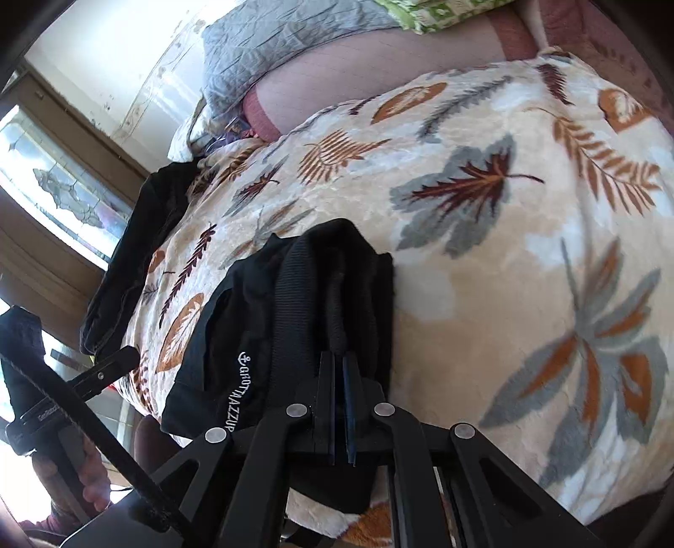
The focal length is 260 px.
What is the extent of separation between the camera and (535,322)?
11.9 centimetres

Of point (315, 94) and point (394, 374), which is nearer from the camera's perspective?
point (394, 374)

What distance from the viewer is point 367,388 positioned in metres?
0.092

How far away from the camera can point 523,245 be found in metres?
0.143

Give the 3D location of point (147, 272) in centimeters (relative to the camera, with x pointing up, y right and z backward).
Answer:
(5.0, -51.8, -58.8)

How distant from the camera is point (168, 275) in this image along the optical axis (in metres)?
0.458

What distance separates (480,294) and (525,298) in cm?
3.2

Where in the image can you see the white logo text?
(233, 409)

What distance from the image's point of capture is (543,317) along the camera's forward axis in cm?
11.7

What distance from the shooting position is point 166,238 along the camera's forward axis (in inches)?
24.76

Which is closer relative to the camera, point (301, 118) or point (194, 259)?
point (194, 259)

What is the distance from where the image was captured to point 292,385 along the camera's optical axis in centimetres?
13.2

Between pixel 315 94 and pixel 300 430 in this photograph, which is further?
pixel 315 94

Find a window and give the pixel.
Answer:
(55, 185)

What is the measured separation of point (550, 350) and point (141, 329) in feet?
2.026

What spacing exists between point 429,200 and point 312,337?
6.61 inches

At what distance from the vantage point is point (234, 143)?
658 millimetres

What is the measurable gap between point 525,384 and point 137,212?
33.48 inches

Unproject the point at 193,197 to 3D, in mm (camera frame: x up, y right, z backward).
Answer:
(284, -425, -676)
